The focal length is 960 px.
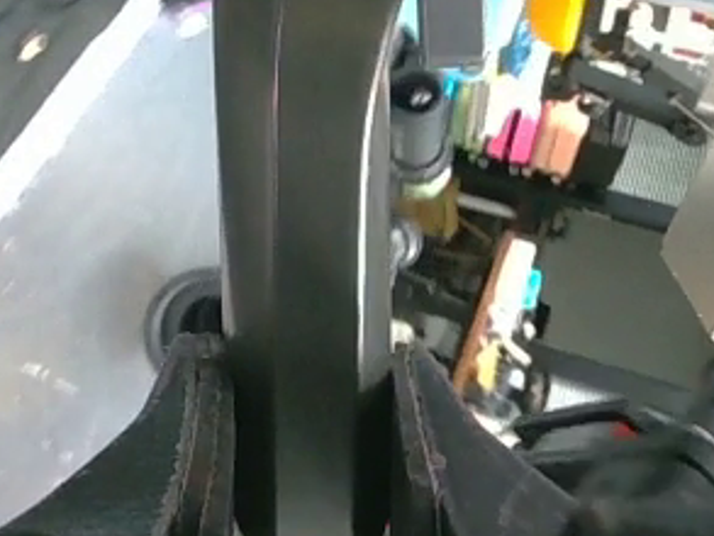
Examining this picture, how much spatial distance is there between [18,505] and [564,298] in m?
3.924

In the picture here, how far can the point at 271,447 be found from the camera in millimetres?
120

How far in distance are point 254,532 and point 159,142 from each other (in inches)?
13.97

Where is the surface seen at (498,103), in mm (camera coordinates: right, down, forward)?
(186, -218, 1266)

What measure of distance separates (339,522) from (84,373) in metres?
0.349

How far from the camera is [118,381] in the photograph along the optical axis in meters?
0.489

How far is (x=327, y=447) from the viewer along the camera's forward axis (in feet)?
0.394

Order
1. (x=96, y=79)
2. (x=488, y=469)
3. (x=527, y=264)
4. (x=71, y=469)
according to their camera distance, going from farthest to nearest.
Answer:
(x=527, y=264) > (x=71, y=469) > (x=96, y=79) > (x=488, y=469)

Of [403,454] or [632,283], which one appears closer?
[403,454]

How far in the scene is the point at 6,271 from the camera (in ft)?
1.188

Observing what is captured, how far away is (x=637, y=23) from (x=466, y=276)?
2030mm

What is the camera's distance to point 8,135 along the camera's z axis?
13.31 inches

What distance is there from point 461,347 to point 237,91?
2848 mm

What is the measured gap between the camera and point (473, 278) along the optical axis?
3136 mm

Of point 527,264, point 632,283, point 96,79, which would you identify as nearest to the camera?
point 96,79

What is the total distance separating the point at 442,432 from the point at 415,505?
14 mm

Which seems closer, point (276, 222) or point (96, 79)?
point (276, 222)

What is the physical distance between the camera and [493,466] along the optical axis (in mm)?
95

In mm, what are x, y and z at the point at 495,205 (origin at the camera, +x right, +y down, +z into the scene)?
(592, -266, 4105)

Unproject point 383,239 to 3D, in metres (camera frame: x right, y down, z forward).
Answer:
(0.003, -0.003, 0.115)

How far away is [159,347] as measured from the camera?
0.501 m

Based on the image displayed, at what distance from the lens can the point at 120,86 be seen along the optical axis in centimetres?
40.9

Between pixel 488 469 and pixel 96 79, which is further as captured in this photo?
pixel 96 79
